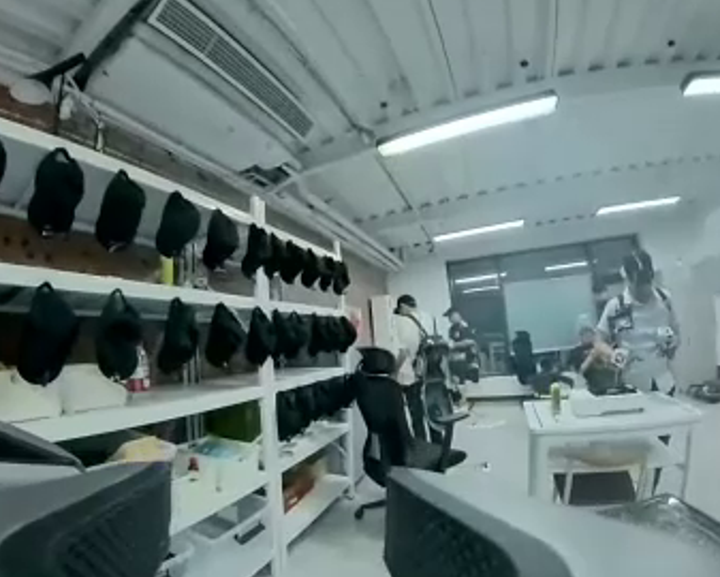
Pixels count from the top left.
Query: Please report the distance between the lens and point (283,73). Give it in cm.
Result: 184 centimeters
Query: I'd like to know which is nearer the camera: point (159,417) or point (308,18).
Result: Point (159,417)
Query: I want the one farther from the camera, point (240,219) or point (191,565).
Result: Point (240,219)
Query: depth from camera for point (251,355)
Give it in cm.
Result: 135 centimeters
